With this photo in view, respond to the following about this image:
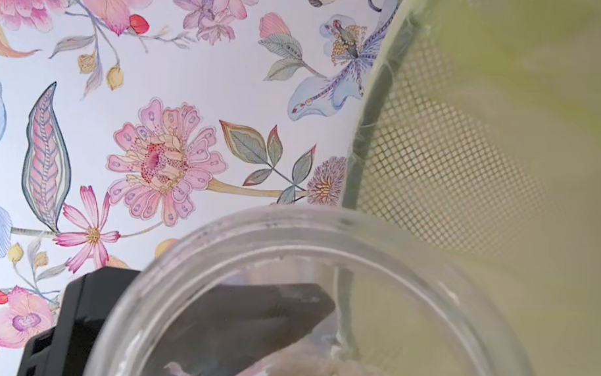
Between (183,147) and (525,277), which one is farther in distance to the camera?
(183,147)

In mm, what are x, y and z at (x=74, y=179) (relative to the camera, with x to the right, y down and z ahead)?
(-279, -9, 532)

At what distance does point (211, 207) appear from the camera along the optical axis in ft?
2.019

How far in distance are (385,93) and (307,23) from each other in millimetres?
432

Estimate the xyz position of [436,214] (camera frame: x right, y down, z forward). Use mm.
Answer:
(66, 13, 221)

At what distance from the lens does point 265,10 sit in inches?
22.89

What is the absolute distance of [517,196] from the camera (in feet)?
0.767

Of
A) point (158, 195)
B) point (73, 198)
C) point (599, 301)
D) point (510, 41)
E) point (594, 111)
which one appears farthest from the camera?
point (158, 195)

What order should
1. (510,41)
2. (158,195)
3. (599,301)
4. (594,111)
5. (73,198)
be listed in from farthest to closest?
1. (158,195)
2. (73,198)
3. (599,301)
4. (594,111)
5. (510,41)

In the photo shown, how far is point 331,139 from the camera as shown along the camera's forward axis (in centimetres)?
66.7

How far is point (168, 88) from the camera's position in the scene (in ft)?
1.819

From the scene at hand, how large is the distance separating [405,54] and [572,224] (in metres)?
0.136

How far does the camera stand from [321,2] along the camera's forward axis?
609mm

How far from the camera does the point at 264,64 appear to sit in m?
0.598

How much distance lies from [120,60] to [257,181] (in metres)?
0.226

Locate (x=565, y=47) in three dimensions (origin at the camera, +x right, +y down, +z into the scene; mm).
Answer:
(106, -51, 190)

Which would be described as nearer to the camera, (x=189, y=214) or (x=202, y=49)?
(x=202, y=49)

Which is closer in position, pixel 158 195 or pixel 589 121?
pixel 589 121

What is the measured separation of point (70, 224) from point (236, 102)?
25.8 centimetres

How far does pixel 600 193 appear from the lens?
0.829ft

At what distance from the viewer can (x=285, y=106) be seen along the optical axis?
62.4 cm

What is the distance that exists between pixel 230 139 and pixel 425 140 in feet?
1.381

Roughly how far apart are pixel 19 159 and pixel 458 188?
493mm
